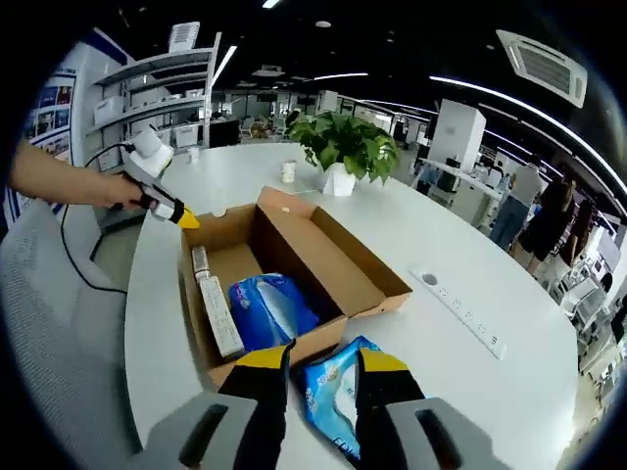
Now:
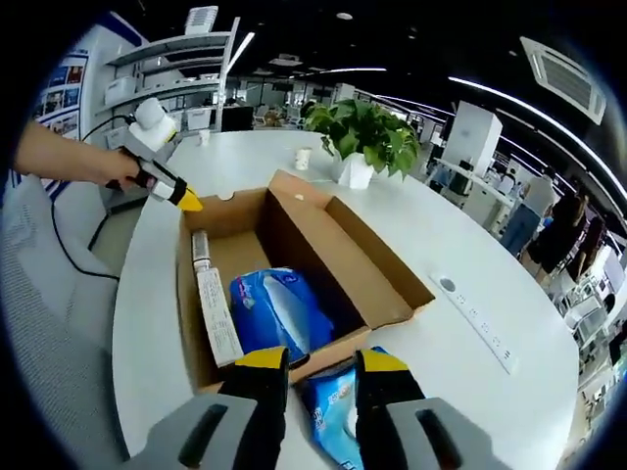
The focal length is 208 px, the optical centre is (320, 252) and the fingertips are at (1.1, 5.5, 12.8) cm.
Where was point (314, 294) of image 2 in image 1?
[301, 293]
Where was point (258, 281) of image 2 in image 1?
[252, 285]
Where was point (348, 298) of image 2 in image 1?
[328, 294]
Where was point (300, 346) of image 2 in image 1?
[289, 334]
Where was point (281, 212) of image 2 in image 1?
[269, 225]
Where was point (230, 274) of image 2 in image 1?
[228, 281]
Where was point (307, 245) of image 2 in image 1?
[292, 252]
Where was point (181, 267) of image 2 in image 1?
[185, 278]
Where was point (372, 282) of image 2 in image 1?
[353, 280]
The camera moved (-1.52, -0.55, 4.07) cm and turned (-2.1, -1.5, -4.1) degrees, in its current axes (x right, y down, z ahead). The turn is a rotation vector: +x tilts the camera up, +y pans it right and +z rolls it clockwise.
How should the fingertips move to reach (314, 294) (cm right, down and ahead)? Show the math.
In image 1: (301, 293)
Lens distortion: too large to triangulate
Estimated depth ≈ 22.9 cm
Right of the camera = (x - centre x) × depth / focal length = (314 - 320) × 22.9 / 208 = -0.7 cm
Down from the camera = (y - centre y) × depth / focal length = (294 - 252) × 22.9 / 208 = 4.6 cm
From the fingertips = (right, down, depth) - fingertips = (-0.7, 4.6, 22.9) - (1.1, 5.5, 12.8) = (-1.8, -0.9, 10.1) cm
Between the fingers? no
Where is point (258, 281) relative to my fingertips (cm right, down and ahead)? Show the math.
In image 1: (252, 285)
Lens distortion: small
With the camera's turn undone = (252, 285) rotated by (2.1, 1.5, 4.1) degrees = (256, 272)
Parallax in y = 272 - 281 = -9 px, too small to triangulate
Estimated depth ≈ 22.9 cm
Right of the camera ≈ -7.1 cm
Down from the camera ≈ 3.3 cm
From the fingertips = (right, down, depth) - fingertips = (-7.1, 3.3, 22.9) - (1.1, 5.5, 12.8) = (-8.2, -2.2, 10.1) cm
Between the fingers? no
